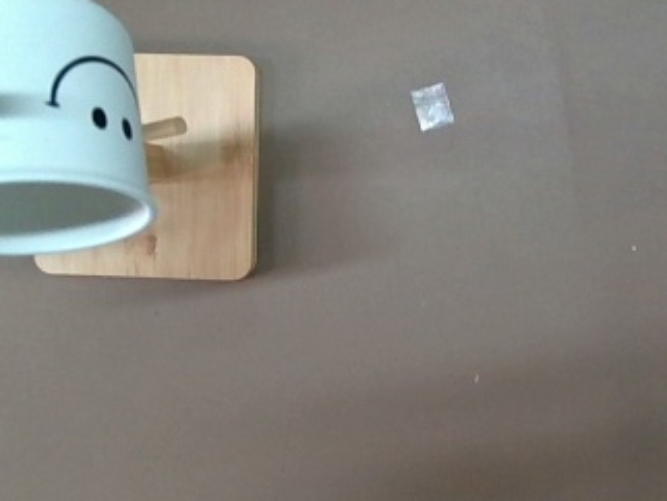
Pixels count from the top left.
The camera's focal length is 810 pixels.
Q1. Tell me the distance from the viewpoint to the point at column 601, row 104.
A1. approximately 21.3 inches

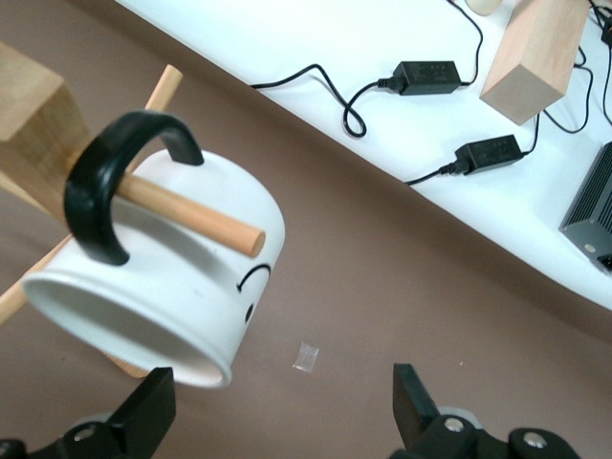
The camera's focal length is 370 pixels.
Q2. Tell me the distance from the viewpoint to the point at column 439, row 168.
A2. approximately 22.7 inches

